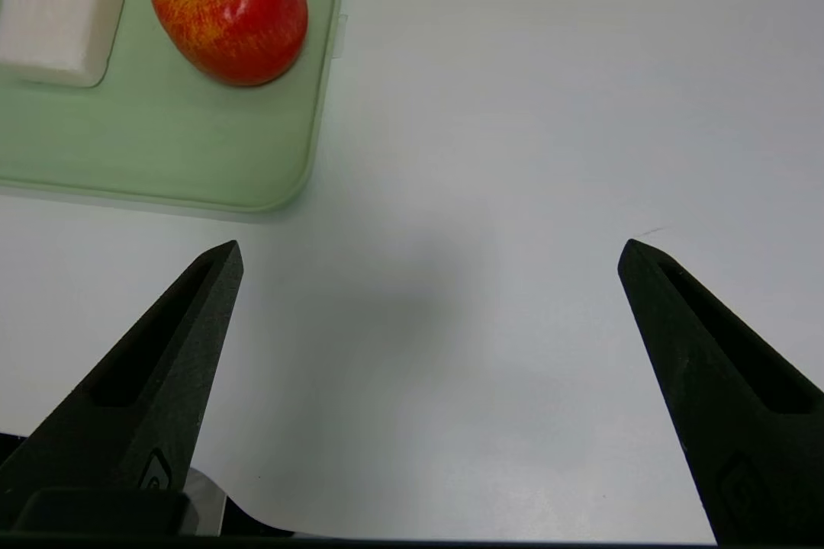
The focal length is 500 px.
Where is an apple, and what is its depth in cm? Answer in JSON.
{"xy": [238, 36], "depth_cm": 24.6}
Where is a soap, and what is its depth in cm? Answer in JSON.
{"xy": [55, 33], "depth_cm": 28.9}
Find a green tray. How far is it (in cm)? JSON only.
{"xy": [166, 138], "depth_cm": 30.4}
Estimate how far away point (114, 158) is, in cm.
30.4
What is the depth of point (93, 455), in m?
0.064
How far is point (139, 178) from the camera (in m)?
0.301
